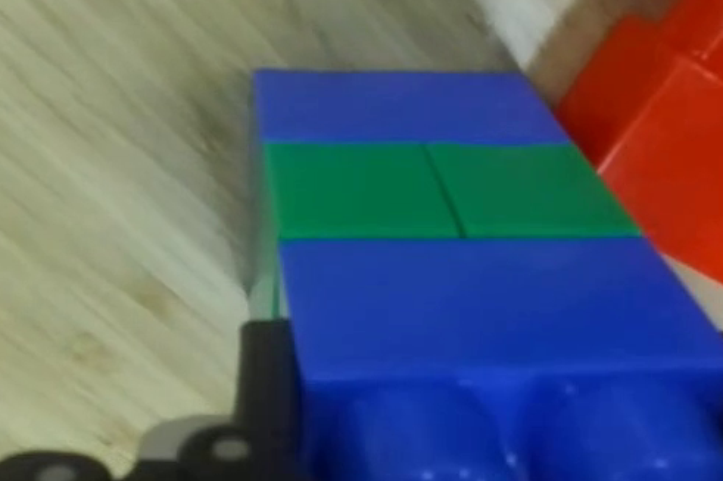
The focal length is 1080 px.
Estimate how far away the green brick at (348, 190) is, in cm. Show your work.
Physical size ≈ 3.1 cm
Edge pixels: (268, 191), (442, 189)
Apparent size = √((442 - 268)² + (191 - 189)²) = 174 px
Distance from the camera = focal length × physical size / apparent size = 1080 × 3.1 / 174 = 19.2 cm
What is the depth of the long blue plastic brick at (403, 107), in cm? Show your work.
Physical size ≈ 6.2 cm
Edge pixels: (255, 105), (548, 109)
Apparent size = √((548 - 255)² + (109 - 105)²) = 293 px
Distance from the camera = focal length × physical size / apparent size = 1080 × 6.2 / 293 = 22.9 cm
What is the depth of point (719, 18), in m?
0.223
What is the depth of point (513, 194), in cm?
19.4
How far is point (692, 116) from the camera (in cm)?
22.8
